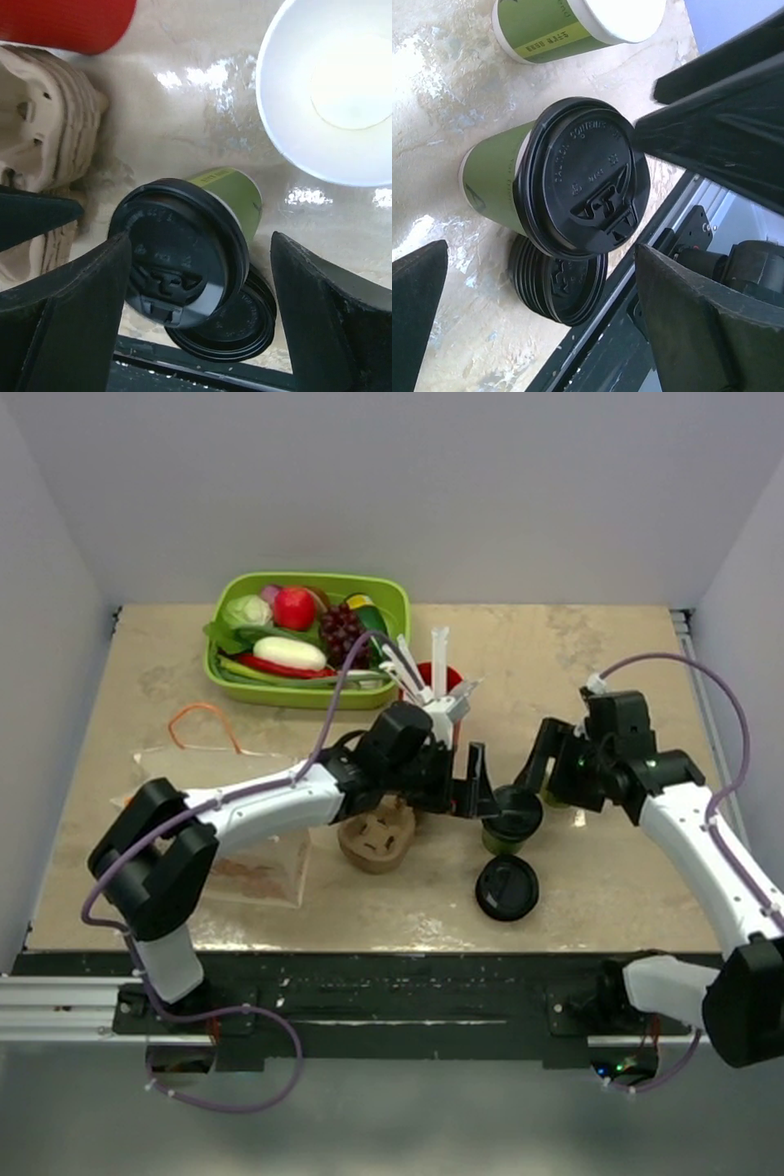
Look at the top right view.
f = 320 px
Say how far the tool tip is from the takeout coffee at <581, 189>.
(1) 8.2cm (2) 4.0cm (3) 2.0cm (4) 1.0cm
(2)
